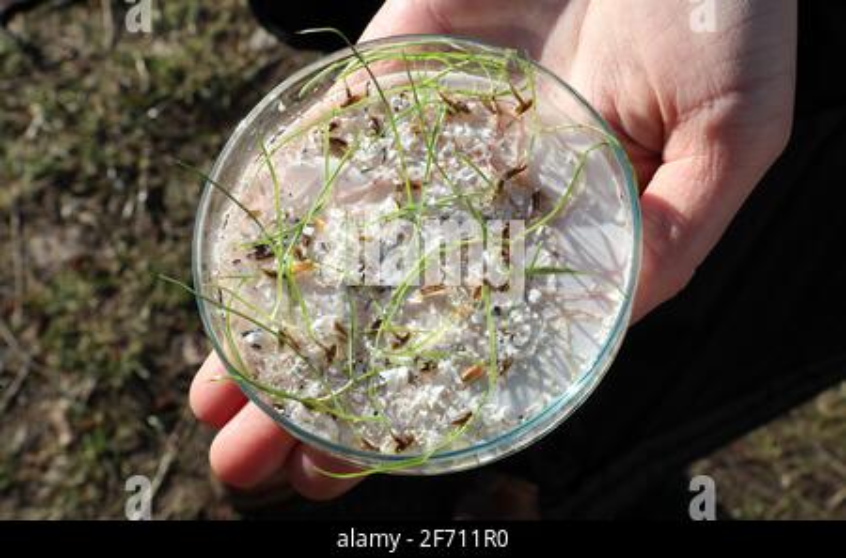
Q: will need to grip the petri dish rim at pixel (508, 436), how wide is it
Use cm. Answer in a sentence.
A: A gripper closing on the petri dish rim at pixel (508, 436) needs an opening of about 9.6 cm.
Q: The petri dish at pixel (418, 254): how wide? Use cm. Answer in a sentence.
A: The physical width of the petri dish at pixel (418, 254) comes out to 10.0 cm.
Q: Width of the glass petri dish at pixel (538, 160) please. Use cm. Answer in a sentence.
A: For the glass petri dish at pixel (538, 160), the width is 9.9 cm.
